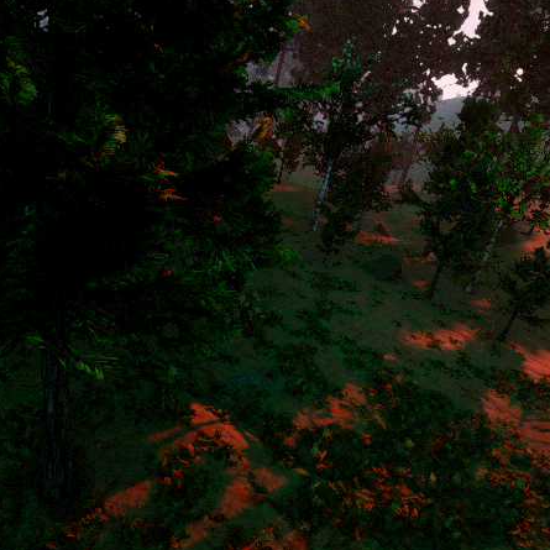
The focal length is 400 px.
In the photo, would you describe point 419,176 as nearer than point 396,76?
No

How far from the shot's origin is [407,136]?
2793 inches

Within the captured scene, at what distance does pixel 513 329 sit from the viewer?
2430 cm

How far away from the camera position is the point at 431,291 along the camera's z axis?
2567 centimetres

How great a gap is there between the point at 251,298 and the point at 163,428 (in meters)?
8.76

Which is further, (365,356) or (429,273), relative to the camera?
(429,273)

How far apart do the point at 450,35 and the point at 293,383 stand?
6671 centimetres

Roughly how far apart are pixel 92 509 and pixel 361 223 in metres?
36.3

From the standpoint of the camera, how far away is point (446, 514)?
7595mm

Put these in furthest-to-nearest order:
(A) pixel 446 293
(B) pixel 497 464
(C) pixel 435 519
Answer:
(A) pixel 446 293, (B) pixel 497 464, (C) pixel 435 519

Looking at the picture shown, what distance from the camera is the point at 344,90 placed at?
2910 centimetres

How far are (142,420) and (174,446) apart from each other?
3.15 ft

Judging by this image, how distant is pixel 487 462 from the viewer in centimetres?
1107

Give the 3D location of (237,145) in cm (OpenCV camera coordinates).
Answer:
(-29, -103, 330)

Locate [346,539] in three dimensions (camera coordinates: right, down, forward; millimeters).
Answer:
(1319, 4866, 6794)

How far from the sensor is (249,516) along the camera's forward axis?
22.6 feet

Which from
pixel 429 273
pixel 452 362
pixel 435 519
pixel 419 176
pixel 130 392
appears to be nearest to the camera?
pixel 435 519

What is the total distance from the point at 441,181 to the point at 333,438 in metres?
28.9

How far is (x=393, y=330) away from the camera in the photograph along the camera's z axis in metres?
19.1

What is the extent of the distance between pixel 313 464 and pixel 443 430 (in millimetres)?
5595

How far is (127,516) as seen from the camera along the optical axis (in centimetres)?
639

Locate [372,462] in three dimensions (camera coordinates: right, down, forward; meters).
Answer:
(2.55, 4.91, 9.78)

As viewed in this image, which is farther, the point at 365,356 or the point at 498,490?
the point at 365,356
